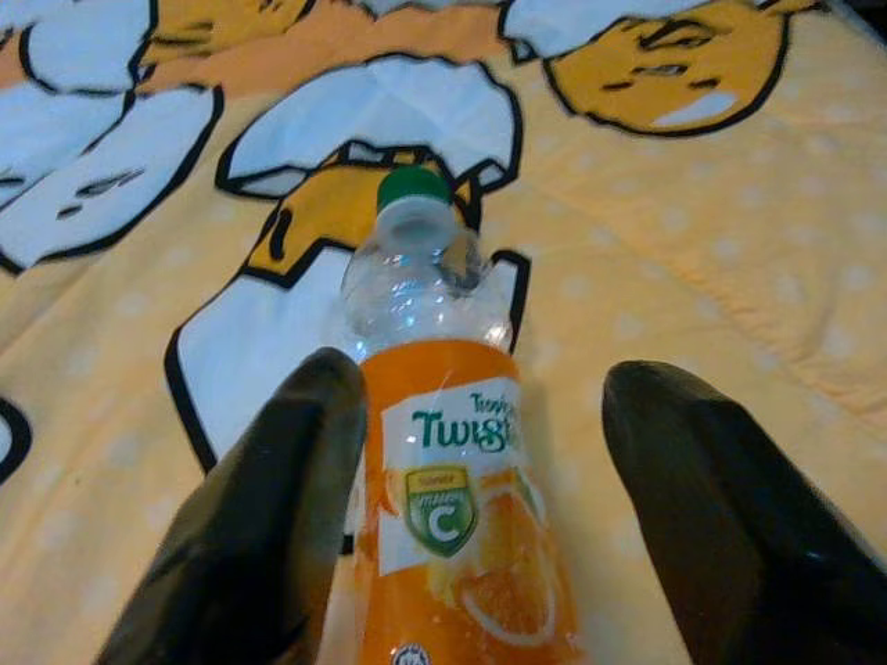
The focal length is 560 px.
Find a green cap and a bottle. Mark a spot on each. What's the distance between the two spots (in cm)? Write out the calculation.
Green cap: at (408, 180), depth ≈ 21.9 cm
Bottle: at (460, 571), depth ≈ 12.8 cm
Difference in the image plane ≈ 11.4 cm
Depth difference = 21.9 - 12.8 = 9.1 cm
Straight-line distance = √(difference in the image plane² + depth difference²) = √(11.4² + 9.1²) = 14.6 cm
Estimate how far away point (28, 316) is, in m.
0.209
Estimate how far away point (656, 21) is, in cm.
30.5
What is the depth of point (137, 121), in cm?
28.7
